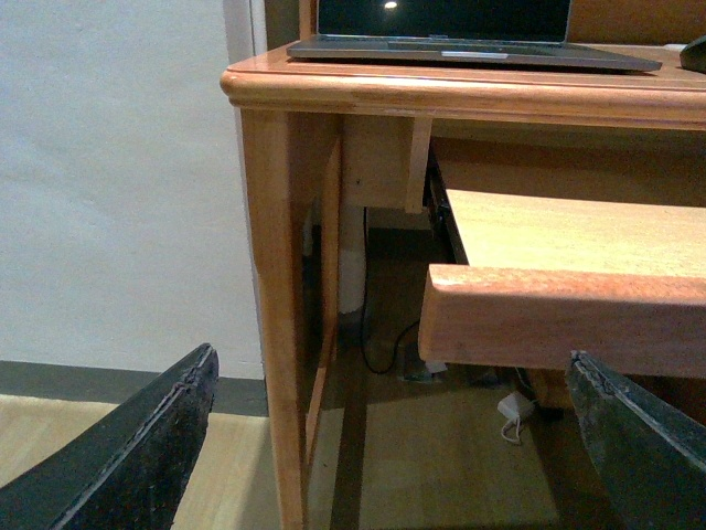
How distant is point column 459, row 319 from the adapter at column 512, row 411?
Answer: about 89.4 cm
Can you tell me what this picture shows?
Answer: Two dark gripper fingers face a wooden desk with an open laptop on top, a wooden drawer or tray pulled out, and cables on the floor underneath.
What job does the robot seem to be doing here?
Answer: It may be opening or closing the pulled-out wooden drawer or tray of the desk, though the gripper isn't holding anything yet.
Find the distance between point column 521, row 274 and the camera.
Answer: about 19.2 cm
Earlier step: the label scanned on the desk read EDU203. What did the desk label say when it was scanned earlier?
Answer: The scanned desk label read EDU203.
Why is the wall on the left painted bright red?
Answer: The wall on the left isn't red; it is a pale whitish colour.
